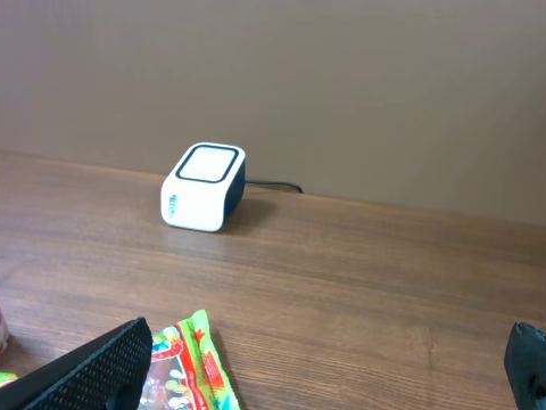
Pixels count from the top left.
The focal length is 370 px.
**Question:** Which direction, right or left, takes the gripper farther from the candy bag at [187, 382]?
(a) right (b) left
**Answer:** (a)

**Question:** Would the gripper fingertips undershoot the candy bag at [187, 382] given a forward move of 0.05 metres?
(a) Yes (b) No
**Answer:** (a)

